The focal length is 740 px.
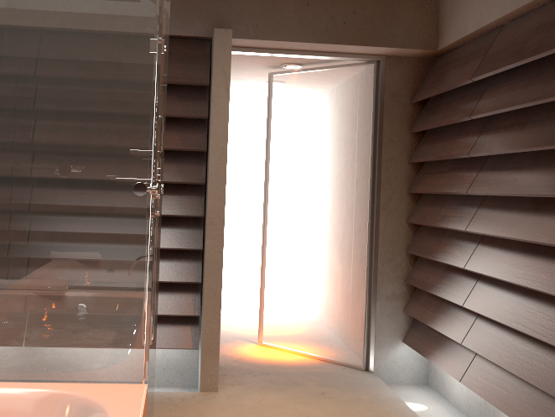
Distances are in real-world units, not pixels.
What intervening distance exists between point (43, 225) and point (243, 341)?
11.1ft

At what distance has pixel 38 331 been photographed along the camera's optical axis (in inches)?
90.8

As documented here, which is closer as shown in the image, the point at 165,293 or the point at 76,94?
the point at 76,94

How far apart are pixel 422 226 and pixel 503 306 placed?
135 centimetres

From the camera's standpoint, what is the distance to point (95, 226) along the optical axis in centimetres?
232

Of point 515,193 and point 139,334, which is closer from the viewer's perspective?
point 139,334

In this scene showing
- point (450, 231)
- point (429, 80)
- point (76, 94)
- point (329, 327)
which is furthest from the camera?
point (329, 327)

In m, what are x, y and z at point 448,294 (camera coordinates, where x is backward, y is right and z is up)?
(-4.02, 0.91, -0.45)

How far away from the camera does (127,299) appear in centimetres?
234

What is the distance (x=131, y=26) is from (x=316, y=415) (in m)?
2.28

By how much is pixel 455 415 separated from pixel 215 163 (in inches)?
75.0

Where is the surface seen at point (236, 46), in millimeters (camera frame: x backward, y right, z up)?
(-4568, -257, 1003)

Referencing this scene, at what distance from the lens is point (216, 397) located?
4022 mm

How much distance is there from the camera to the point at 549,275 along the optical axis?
298 centimetres

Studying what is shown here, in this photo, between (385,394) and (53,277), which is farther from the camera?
(385,394)

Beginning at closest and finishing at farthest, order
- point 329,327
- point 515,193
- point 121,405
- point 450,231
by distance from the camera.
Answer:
1. point 121,405
2. point 515,193
3. point 450,231
4. point 329,327

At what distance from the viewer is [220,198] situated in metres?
4.09

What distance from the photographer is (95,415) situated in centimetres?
210

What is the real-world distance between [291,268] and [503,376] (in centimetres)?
202

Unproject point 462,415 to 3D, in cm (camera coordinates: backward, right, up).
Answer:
(-415, 101, -113)

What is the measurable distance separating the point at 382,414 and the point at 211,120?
1790 mm

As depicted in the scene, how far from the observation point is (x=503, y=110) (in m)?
3.37

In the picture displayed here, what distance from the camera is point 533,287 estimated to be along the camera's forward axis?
3042mm
